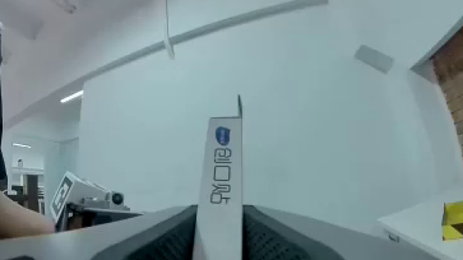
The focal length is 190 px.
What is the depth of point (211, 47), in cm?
139.1
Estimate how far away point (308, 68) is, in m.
1.150
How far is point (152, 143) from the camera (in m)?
1.318
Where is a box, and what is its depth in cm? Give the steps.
Pixel: (225, 176)
Edges: (197, 208), (241, 210)
Span in pixels = √((241 − 197)² + (210 − 208)²) = 44 px
Actual span ≈ 2.2 cm
Depth = focal length × actual span / span in pixels = 190 × 2.2 / 44 = 9.5 cm
